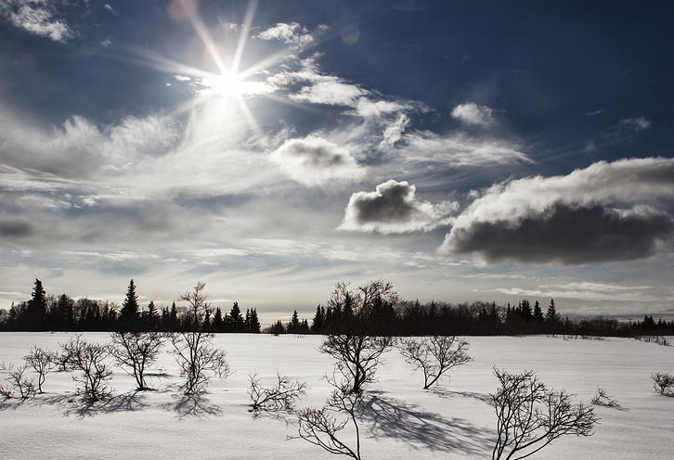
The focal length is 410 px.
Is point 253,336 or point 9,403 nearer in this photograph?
point 9,403

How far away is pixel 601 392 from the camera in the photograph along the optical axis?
14.6m

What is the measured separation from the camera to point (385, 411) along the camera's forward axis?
12.6 meters

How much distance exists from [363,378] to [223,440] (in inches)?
281

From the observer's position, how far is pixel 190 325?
715 inches

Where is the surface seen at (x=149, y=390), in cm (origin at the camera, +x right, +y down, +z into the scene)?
(-683, 588, 1456)

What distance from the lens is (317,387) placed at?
56.4ft

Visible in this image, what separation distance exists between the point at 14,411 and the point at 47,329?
75398mm

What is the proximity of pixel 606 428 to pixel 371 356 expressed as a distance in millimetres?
7012

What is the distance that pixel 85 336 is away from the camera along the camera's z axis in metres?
51.8

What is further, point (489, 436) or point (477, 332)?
point (477, 332)

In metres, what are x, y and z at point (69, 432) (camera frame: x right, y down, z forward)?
(-6.11, 4.64, 9.07)

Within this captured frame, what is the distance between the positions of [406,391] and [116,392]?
10.7m

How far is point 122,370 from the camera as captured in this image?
808 inches

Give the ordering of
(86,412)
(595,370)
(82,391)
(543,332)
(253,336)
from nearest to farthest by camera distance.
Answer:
(86,412) < (82,391) < (595,370) < (253,336) < (543,332)

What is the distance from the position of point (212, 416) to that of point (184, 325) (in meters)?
8.36

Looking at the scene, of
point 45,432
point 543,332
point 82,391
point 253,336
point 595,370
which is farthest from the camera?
point 543,332

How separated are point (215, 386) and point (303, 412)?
6.54 metres

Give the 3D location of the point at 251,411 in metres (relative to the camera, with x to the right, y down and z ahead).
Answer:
(-2.55, 5.39, 11.97)

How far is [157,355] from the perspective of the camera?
3156cm

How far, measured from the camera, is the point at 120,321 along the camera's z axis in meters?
65.4

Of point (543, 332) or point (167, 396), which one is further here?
point (543, 332)

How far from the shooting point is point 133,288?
69.7 meters
